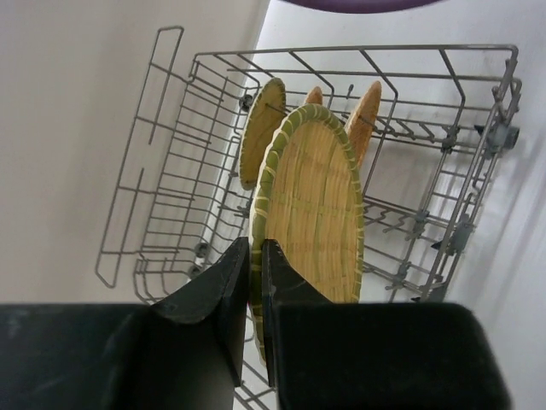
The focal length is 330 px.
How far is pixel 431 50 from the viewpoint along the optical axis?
487 millimetres

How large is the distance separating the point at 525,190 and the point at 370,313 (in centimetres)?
45.8

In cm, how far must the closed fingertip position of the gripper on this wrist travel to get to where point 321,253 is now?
7.9

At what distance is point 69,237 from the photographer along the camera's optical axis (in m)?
0.582

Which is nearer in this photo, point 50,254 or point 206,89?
point 50,254

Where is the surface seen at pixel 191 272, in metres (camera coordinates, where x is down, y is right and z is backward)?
(0.132, -0.176, -0.707)

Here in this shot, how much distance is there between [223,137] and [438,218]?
0.447m

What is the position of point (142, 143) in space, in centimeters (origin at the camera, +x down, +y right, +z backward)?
(-11.7, -23.6, -59.2)

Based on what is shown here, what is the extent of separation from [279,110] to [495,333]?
0.429 meters

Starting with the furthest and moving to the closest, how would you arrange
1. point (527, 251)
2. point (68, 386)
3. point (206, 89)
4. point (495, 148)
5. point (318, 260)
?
point (206, 89) > point (527, 251) > point (495, 148) > point (318, 260) > point (68, 386)

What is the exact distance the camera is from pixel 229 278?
9.6cm

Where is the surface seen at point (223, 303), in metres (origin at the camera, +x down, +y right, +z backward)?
(0.022, -0.012, -0.077)

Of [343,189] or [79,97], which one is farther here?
[79,97]

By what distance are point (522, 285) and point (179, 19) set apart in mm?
685

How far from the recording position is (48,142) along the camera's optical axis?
52.1 cm

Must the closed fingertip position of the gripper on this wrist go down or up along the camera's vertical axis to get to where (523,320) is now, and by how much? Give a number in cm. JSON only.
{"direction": "down", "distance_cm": 11.0}

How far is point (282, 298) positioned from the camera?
8.1cm

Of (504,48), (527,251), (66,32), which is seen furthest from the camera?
(66,32)

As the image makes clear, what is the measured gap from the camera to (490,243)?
0.404m

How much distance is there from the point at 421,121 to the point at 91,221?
22.67 inches

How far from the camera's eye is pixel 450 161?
0.448 metres

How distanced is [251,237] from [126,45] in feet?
1.888

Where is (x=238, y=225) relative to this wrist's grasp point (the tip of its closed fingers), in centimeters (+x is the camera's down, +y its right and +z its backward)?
(1.6, -6.5, -50.6)

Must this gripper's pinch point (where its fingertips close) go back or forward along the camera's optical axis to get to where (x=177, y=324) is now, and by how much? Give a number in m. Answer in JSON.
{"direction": "back", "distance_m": 0.106}

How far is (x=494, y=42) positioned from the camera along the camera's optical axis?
436 mm

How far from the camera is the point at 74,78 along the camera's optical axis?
1.721 ft

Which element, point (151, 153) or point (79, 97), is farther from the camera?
point (151, 153)
